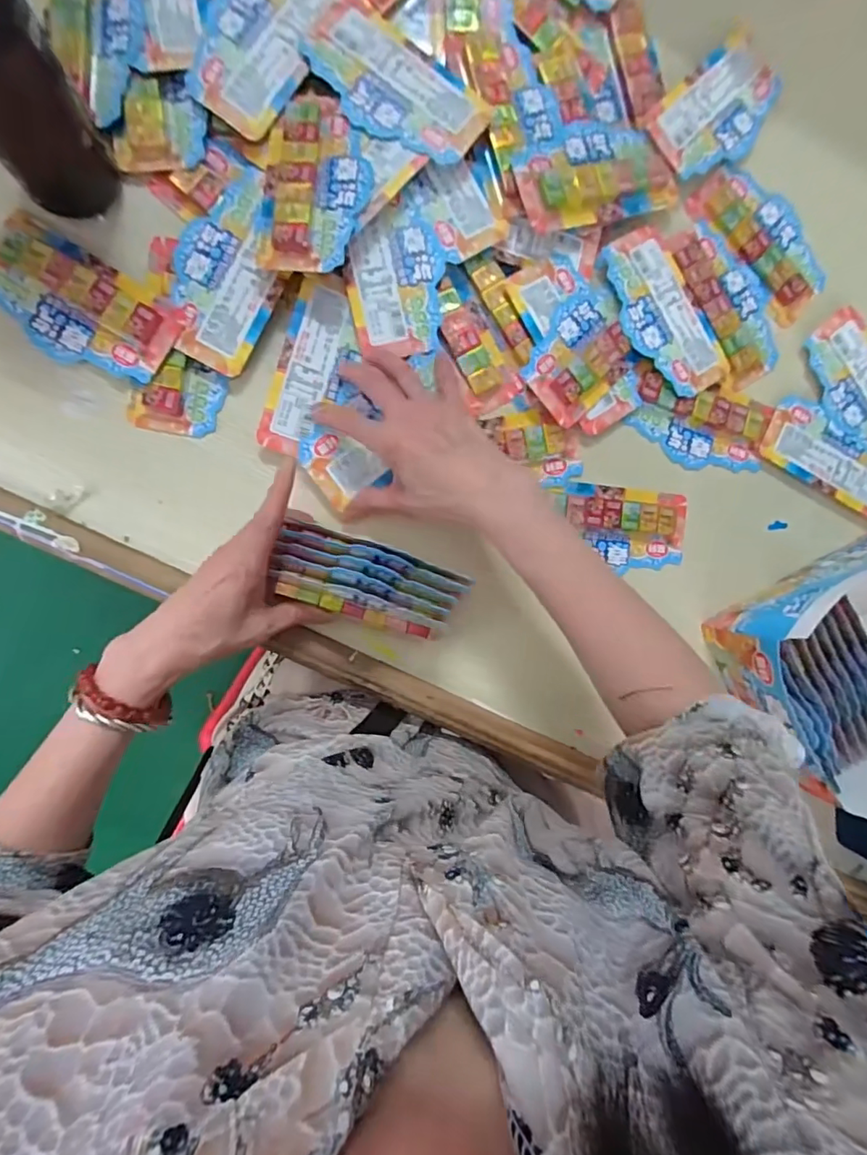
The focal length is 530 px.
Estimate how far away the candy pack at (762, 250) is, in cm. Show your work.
Edges: (710, 174), (812, 299)
Physical size ≈ 14.6 cm
Size in pixels = √((812 - 710)² + (299 - 174)²) = 161 px
Depth = focal length × physical size / size in pixels = 530 × 14.6 / 161 = 48.1 cm
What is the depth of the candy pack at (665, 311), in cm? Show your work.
Edges: (616, 238), (700, 393)
Physical size ≈ 15.2 cm
Size in pixels = √((700 - 616)² + (393 - 238)²) = 176 px
Depth = focal length × physical size / size in pixels = 530 × 15.2 / 176 = 45.8 cm
